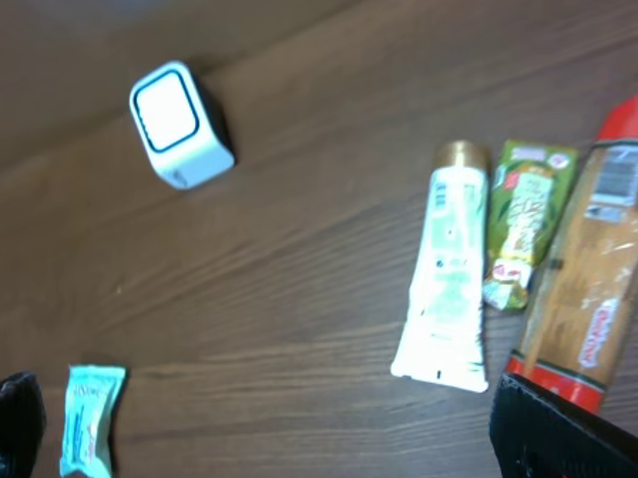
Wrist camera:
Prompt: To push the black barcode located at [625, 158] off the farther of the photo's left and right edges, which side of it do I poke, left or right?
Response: right

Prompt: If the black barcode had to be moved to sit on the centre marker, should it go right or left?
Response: left

